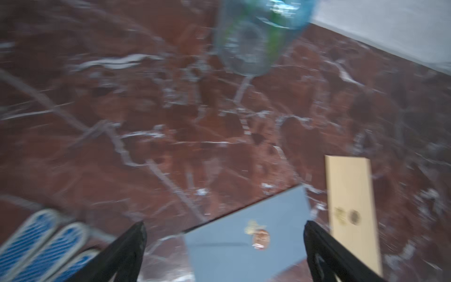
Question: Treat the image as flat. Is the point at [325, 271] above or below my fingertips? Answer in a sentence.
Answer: The point at [325, 271] appears below the fingertips in the image.

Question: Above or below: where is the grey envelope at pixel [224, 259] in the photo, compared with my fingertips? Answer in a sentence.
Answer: In the photo, the grey envelope at pixel [224, 259] is below the fingertips.

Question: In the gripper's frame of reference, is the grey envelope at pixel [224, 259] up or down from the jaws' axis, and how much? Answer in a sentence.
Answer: Move 170 mm down.

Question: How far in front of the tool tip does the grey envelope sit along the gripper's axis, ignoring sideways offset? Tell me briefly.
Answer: Close to 75 mm.

